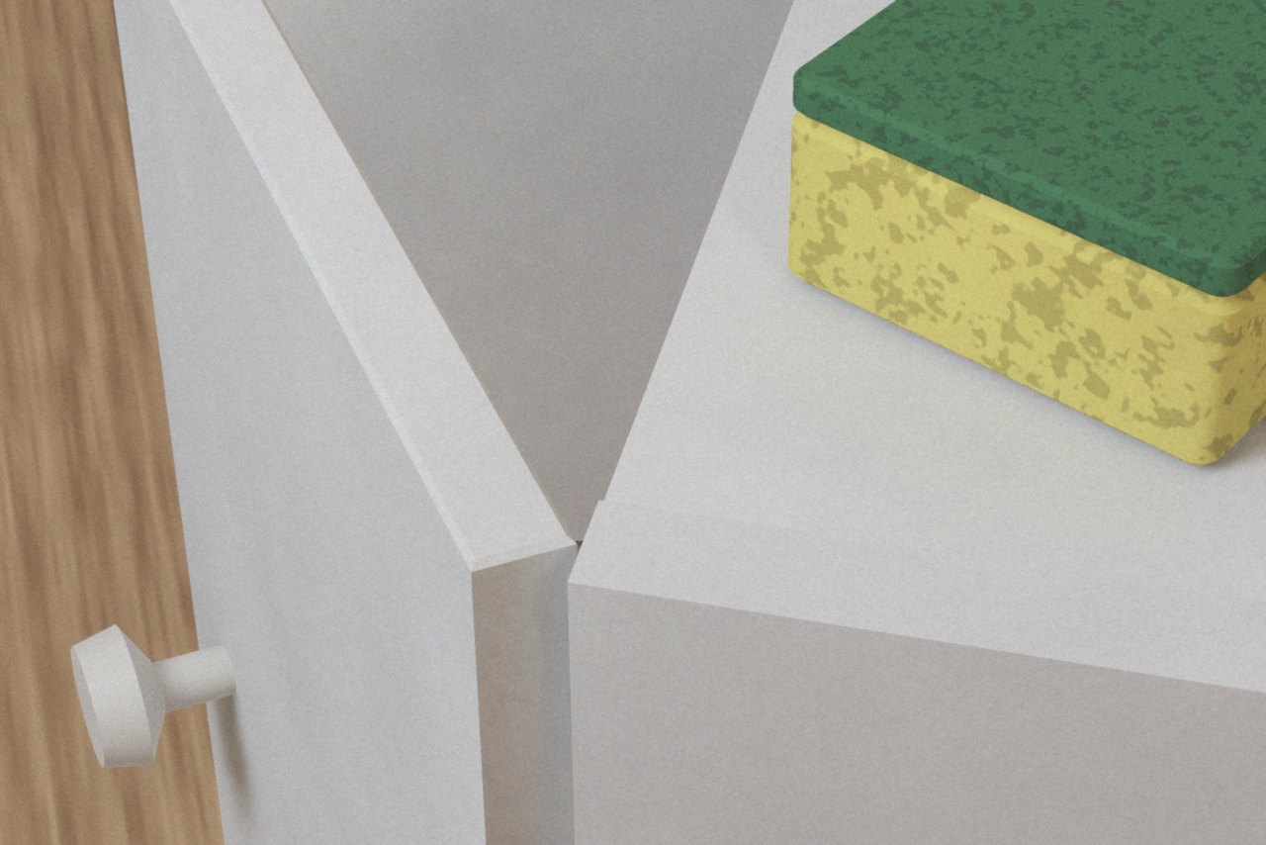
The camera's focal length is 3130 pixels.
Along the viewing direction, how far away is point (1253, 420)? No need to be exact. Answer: Maybe 402 millimeters.
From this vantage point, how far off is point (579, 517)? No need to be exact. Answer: Estimated at 870 millimeters.
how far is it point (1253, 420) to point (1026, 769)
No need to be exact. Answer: approx 56 millimeters
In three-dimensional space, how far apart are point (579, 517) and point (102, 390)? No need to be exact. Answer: It's about 161 millimeters.
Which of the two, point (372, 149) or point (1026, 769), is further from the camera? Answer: Point (372, 149) is more distant.
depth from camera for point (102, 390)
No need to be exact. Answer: About 934 millimeters.
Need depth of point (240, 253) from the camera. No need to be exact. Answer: Estimated at 485 millimeters.
